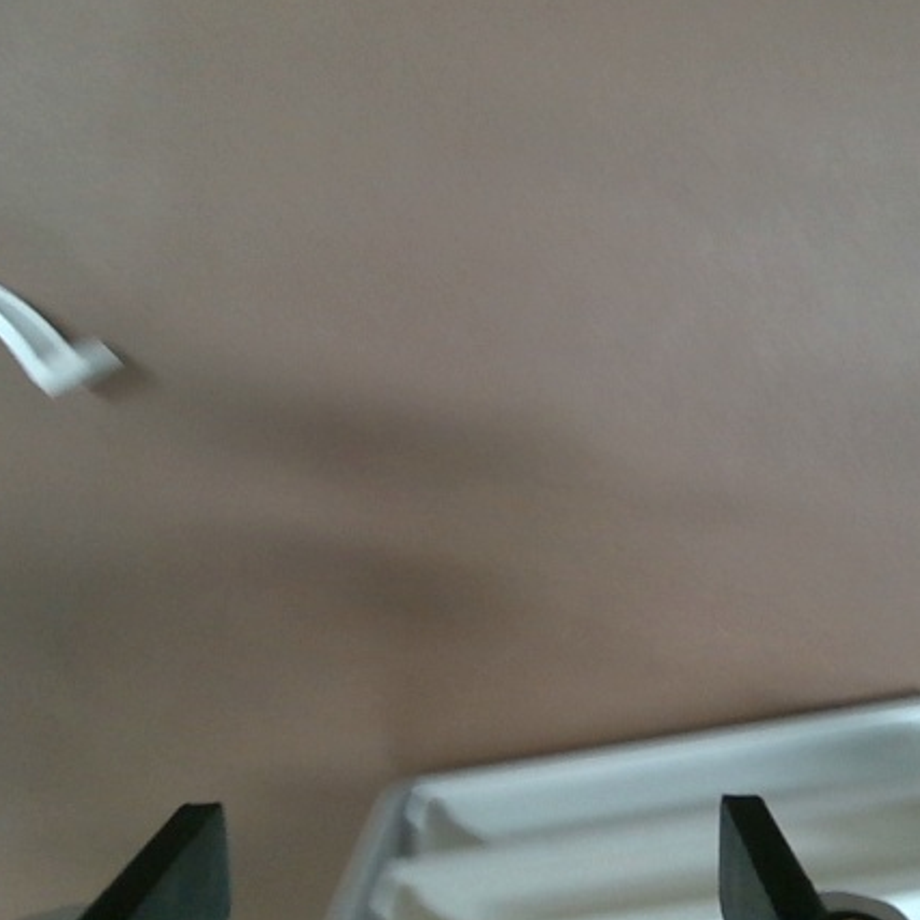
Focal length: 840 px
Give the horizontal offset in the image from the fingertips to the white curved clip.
Left by 7.6 in.
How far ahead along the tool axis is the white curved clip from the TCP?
About 8.0 in.
